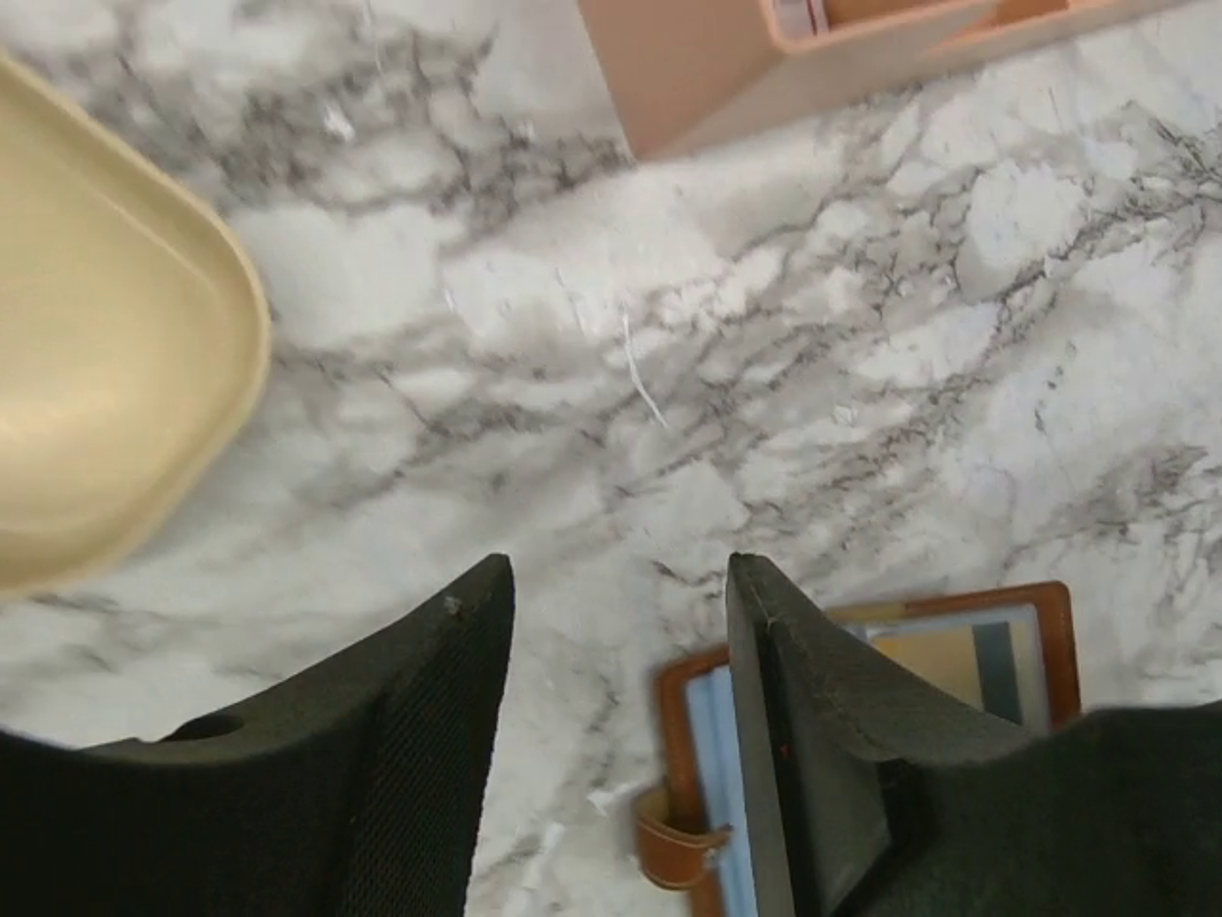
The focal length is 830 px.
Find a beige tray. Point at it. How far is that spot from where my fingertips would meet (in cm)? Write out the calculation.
Where the fingertips would meet: pixel (620, 572), depth ≈ 14.9 cm
Beige tray: pixel (60, 323), depth ≈ 20.8 cm
Forward = object depth - fingertip depth = 20.8 - 14.9 = 5.9 cm
Right of the fingertips ≈ -14.6 cm
Down from the fingertips ≈ -5.5 cm
Straight-line distance = sqrt(forward^2 + right^2 + down^2) = sqrt(5.9^2 + (-14.6)^2 + (-5.5)^2) = 16.7 cm
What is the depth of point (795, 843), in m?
0.085
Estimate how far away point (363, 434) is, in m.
0.241
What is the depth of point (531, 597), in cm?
26.2
